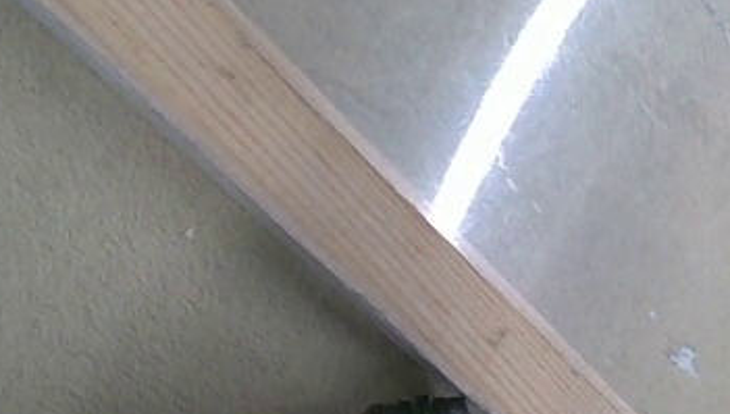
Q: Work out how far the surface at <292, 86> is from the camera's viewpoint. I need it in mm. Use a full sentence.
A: From the look of it, the surface at <292, 86> is 127 mm from the camera.
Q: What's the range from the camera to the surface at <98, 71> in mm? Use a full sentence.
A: The estimated depth of the surface at <98, 71> from the camera is 130 mm.
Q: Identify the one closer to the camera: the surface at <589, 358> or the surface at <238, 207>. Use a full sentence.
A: Measured from the camera, the closer of the surface at <589, 358> and the surface at <238, 207> is the surface at <238, 207>.
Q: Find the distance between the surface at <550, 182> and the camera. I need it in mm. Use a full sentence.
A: The range from the camera to the surface at <550, 182> is 154 mm.
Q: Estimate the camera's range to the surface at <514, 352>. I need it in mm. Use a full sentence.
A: The depth of the surface at <514, 352> is 144 mm.
